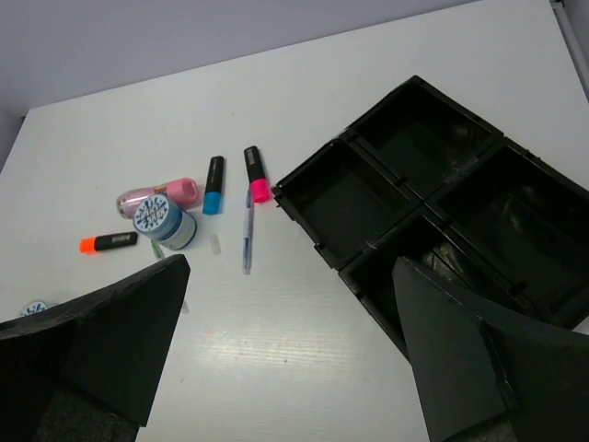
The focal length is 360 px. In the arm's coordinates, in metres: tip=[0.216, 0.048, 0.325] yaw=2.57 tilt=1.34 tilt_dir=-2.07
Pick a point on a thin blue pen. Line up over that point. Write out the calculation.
Thin blue pen: at (248, 223)
Spot straight below the gripper: (383, 348)
Error right in the image ≈ -0.181 m
Error up in the image ≈ 0.184 m
Image right, in the arm's axes = (cos(yaw), sin(yaw)) = (cos(2.57), sin(2.57)) = (-0.841, 0.541)
Image up, in the arm's axes = (-sin(yaw), cos(yaw)) = (-0.541, -0.841)
Move = error right · image right + error up · image up = -0.181 · (-0.841, 0.541) + 0.184 · (-0.541, -0.841) = (0.053, -0.253) m
Goal = tip + move = (0.216, 0.048) + (0.053, -0.253) = (0.269, -0.205) m
Distance to move = √(0.053² + (-0.253)²) = 0.258 m
Already lined up (within 0.02 m)? 0.258 ≥ 0.02, so no
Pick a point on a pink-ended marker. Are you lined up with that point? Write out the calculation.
Pink-ended marker: at (259, 183)
Spot straight below the gripper: (383, 348)
Error right in the image ≈ -0.161 m
Error up in the image ≈ 0.240 m
Image right, in the arm's axes = (cos(yaw), sin(yaw)) = (cos(2.57), sin(2.57)) = (-0.841, 0.541)
Image up, in the arm's axes = (-sin(yaw), cos(yaw)) = (-0.541, -0.841)
Move = error right · image right + error up · image up = -0.161 · (-0.841, 0.541) + 0.240 · (-0.541, -0.841) = (0.006, -0.289) m
Goal = tip + move = (0.216, 0.048) + (0.006, -0.289) = (0.222, -0.241) m
Distance to move = √(0.006² + (-0.289)²) = 0.289 m
Lined up (within 0.02 m)? 0.289 ≥ 0.02, so no
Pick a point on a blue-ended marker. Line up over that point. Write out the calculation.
Blue-ended marker: at (213, 189)
Spot straight below the gripper: (383, 348)
Error right in the image ≈ -0.239 m
Error up in the image ≈ 0.244 m
Image right, in the arm's axes = (cos(yaw), sin(yaw)) = (cos(2.57), sin(2.57)) = (-0.841, 0.541)
Image up, in the arm's axes = (-sin(yaw), cos(yaw)) = (-0.541, -0.841)
Move = error right · image right + error up · image up = -0.239 · (-0.841, 0.541) + 0.244 · (-0.541, -0.841) = (0.069, -0.335) m
Goal = tip + move = (0.216, 0.048) + (0.069, -0.335) = (0.285, -0.287) m
Distance to move = √(0.069² + (-0.335)²) = 0.342 m
Already lined up (within 0.02 m)? 0.342 ≥ 0.02, so no
